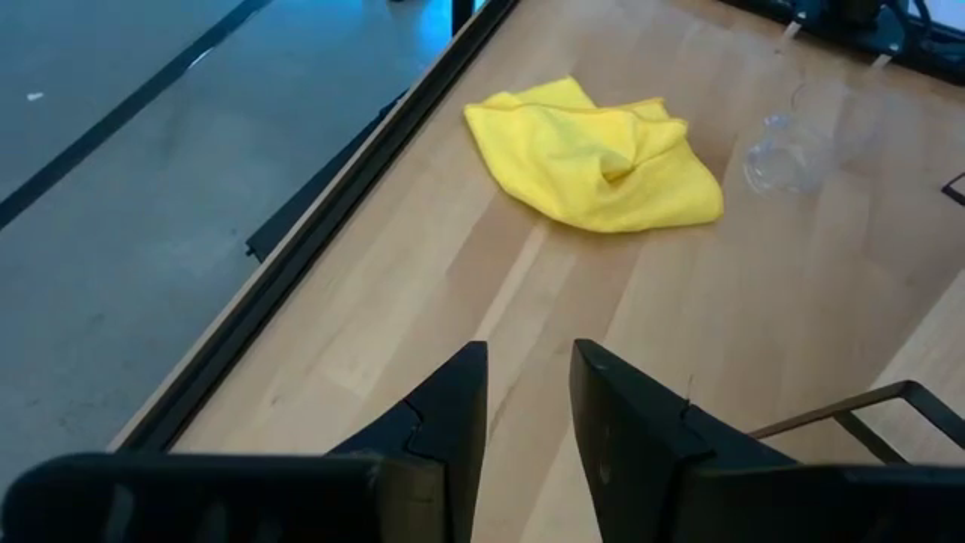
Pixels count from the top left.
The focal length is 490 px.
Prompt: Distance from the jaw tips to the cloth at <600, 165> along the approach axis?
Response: 32 centimetres

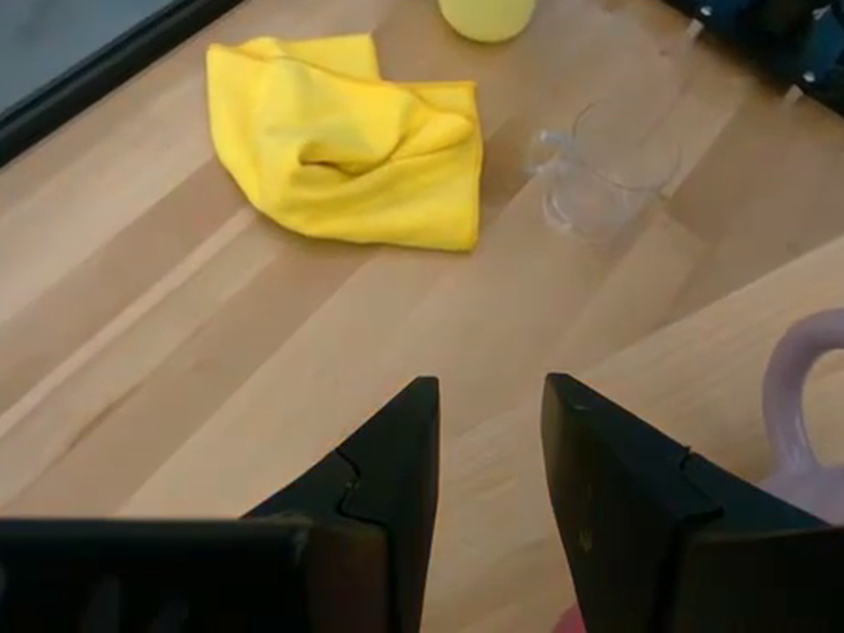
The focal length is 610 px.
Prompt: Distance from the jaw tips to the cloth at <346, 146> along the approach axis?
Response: 34 centimetres

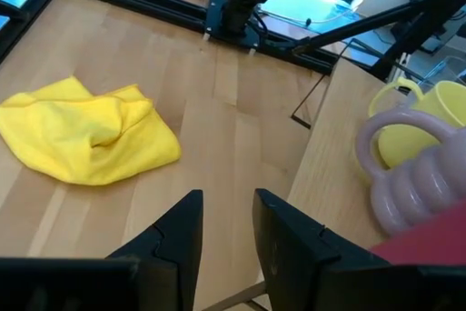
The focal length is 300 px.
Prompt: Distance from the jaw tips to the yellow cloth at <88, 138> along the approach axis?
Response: 23 centimetres

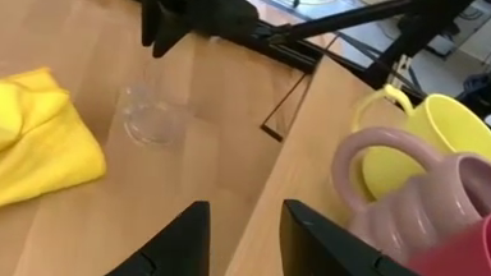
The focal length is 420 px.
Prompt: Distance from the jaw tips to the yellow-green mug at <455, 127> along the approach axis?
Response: 26 centimetres

